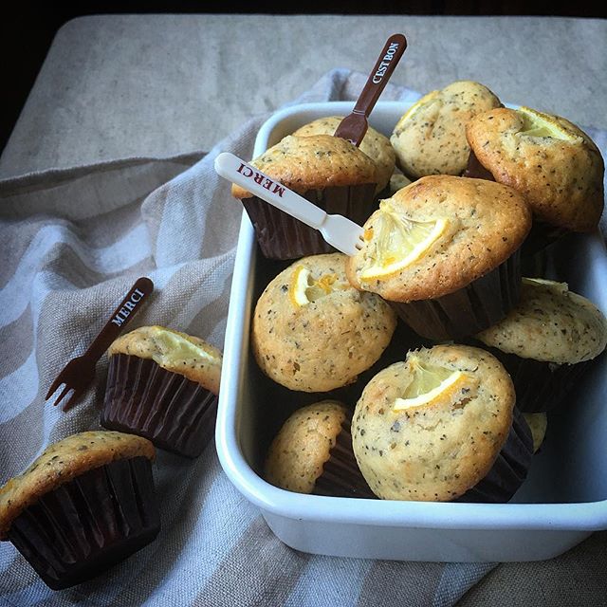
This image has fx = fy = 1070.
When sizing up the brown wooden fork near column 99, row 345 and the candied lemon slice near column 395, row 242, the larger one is the brown wooden fork.
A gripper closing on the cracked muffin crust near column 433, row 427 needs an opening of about 5.6 centimetres.
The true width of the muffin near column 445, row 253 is 6.3 centimetres.
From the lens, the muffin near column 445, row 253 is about 35.1 centimetres away.
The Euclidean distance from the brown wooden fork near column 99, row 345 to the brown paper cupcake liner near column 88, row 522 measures 9.2 centimetres.
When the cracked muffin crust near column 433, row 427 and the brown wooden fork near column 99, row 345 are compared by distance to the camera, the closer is the cracked muffin crust.
